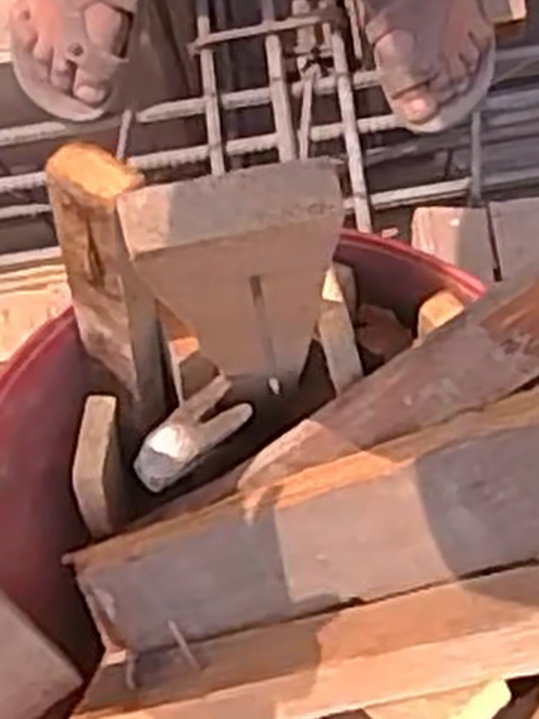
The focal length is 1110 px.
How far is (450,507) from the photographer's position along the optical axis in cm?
46.0

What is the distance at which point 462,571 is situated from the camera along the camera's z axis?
47.2 cm

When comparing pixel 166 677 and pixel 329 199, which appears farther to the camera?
pixel 166 677

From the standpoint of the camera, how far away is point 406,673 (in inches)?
17.63

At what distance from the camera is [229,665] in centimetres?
49.5

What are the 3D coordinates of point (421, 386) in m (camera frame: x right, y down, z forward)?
(0.062, 0.011, 0.458)

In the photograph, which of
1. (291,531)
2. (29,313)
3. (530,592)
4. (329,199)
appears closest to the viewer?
(329,199)

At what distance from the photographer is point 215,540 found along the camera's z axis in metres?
0.504

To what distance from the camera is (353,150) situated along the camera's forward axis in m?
0.960

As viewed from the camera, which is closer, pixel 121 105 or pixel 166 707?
pixel 166 707

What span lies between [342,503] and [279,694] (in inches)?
3.05

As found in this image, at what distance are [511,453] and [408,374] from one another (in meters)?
0.051

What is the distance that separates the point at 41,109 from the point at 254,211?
75.4 cm

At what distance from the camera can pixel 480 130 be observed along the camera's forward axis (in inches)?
37.34

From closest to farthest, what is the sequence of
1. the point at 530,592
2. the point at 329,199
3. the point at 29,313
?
the point at 329,199 → the point at 530,592 → the point at 29,313

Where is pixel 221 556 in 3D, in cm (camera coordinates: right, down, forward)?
(-2.0, 8.4, 50.7)

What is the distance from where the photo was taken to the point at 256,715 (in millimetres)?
477

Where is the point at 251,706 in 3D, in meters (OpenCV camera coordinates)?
(-0.006, 0.137, 0.477)

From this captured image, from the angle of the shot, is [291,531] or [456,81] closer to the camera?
[291,531]

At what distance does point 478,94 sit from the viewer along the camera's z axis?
0.948 m

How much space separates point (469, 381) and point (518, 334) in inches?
1.37

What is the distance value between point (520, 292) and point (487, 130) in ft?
1.976

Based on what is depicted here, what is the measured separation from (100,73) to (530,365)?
0.612 metres
